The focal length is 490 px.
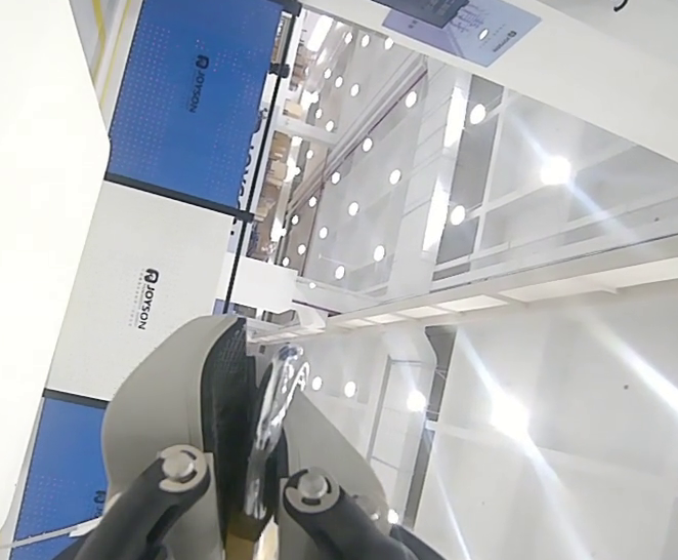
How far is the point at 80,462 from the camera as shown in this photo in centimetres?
296.9

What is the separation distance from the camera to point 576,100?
4.31 m

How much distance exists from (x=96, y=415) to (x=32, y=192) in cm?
310.6

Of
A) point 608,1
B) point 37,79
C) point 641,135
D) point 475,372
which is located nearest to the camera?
point 37,79

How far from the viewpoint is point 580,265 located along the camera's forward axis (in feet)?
22.18

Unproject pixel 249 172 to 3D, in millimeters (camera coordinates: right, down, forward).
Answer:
(-620, -734, 3487)

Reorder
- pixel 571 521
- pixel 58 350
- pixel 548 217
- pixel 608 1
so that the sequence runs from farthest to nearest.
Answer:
pixel 548 217
pixel 571 521
pixel 608 1
pixel 58 350

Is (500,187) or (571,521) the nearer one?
(571,521)

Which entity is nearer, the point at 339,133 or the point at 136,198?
the point at 136,198

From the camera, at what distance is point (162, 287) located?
3.26 m

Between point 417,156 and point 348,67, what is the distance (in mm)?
2006

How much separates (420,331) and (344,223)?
8.417 ft

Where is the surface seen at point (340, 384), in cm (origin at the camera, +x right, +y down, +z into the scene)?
(4.9, 203.3, 960.9)

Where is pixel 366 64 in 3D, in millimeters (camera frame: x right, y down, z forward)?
(423, -3638, 9162)

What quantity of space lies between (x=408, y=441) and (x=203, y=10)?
6991mm

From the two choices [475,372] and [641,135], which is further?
[475,372]

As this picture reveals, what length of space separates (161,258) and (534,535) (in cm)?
621.7

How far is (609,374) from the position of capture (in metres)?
6.76

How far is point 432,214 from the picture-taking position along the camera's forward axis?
8482mm

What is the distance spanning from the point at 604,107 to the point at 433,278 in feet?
14.48

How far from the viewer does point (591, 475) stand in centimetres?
639.8

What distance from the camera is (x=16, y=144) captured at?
361mm

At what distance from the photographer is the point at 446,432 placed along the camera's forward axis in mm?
7999
